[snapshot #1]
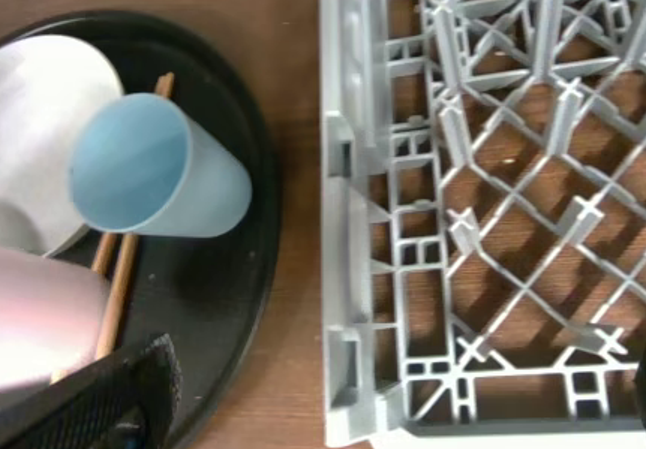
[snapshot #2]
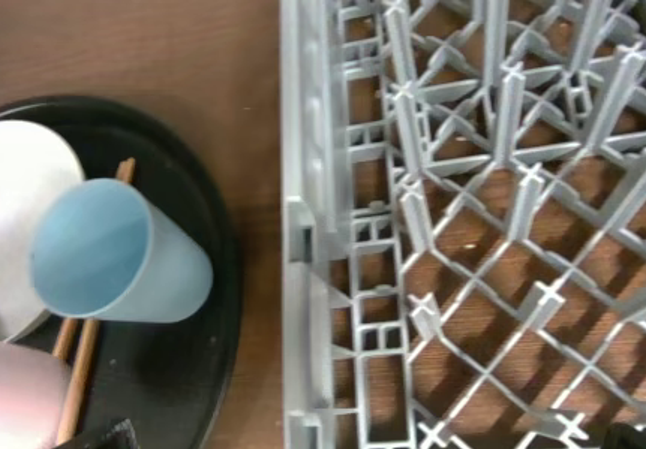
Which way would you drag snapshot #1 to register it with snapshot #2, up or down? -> down
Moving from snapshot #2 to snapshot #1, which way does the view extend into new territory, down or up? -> down
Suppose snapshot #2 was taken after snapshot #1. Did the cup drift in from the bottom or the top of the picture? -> the top
